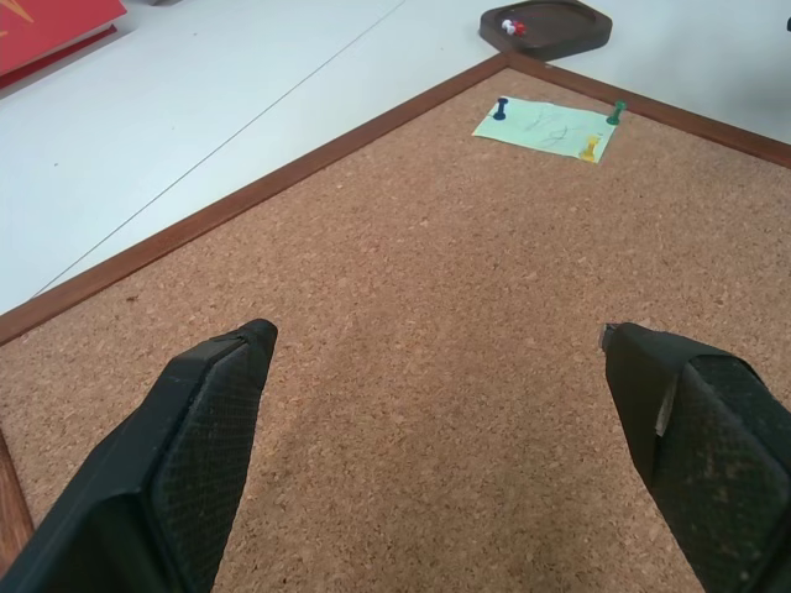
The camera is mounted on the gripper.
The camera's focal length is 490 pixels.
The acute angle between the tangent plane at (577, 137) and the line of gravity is 89 deg.
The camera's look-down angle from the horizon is 49 deg.
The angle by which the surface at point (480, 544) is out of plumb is 89 deg.
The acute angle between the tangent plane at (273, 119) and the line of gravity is 90 deg.
